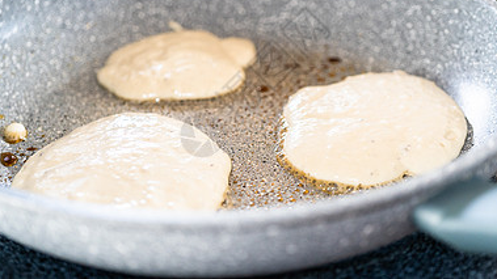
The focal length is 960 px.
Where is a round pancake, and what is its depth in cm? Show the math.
Position in the image: (130, 165)
Opposite edges: (25, 165), (230, 165)
Size in the image = 230 - 25 = 205 px
Actual size ≈ 9.7 cm
Distance from the camera = focal length × actual size / size in the image = 960 × 9.7 / 205 = 45.4 cm
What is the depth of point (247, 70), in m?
0.566
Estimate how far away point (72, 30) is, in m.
0.563
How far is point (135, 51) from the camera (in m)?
0.565
